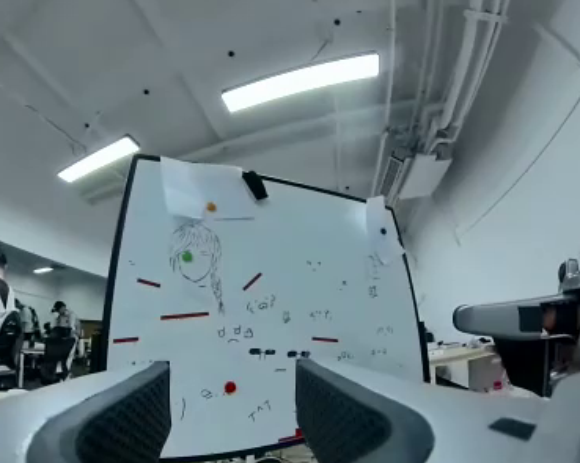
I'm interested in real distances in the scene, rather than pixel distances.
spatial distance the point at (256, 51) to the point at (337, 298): 2415 mm
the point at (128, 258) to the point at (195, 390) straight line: 391 mm
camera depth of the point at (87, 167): 1891 mm
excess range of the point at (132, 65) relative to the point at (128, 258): 1325 mm
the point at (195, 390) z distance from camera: 482 mm
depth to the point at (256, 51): 2059 mm
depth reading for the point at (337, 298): 818 mm
